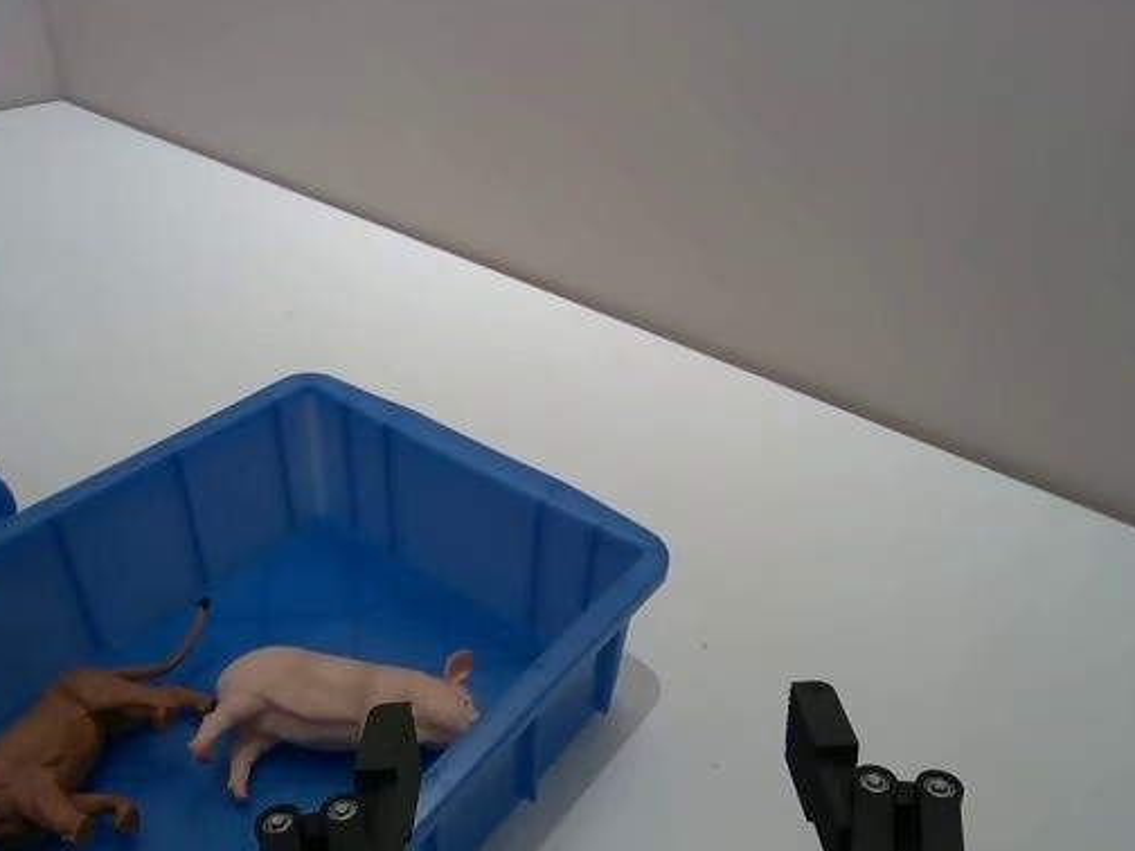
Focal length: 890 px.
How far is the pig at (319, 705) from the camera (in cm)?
28.4
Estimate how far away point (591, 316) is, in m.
0.58
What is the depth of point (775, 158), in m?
0.49
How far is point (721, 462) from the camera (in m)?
0.47
